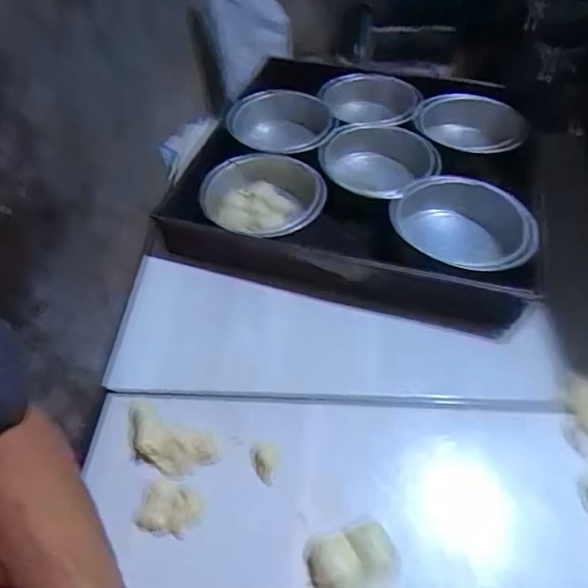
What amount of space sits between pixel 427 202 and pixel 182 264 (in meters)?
0.342

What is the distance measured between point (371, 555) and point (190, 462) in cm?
17.8

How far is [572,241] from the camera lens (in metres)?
0.480

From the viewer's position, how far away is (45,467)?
31.1cm

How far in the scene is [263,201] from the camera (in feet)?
1.988

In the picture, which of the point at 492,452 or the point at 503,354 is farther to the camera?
the point at 503,354

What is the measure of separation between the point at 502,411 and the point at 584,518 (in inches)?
4.20

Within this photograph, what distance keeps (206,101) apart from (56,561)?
7.198 ft

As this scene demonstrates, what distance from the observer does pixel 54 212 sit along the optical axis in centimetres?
90.9

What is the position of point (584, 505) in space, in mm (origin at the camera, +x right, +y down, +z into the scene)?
(254, 185, 382)

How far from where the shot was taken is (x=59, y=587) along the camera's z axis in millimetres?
261

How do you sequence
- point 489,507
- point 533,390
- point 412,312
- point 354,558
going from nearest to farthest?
point 354,558 < point 489,507 < point 533,390 < point 412,312

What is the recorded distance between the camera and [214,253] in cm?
56.3

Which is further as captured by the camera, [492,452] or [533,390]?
[533,390]

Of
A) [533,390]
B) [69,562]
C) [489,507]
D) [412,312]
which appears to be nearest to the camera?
[69,562]

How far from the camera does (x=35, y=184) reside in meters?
0.851

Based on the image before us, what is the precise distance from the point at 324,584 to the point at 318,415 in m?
0.144

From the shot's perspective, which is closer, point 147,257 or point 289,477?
point 289,477

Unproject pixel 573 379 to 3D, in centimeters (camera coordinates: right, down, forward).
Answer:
(28.4, 8.7, 44.3)

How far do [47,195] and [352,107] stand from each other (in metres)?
0.621

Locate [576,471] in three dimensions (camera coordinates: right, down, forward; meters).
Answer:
(0.258, 0.162, 0.398)

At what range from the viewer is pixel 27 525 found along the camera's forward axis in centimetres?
28.3

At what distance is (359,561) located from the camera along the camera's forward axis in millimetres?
343
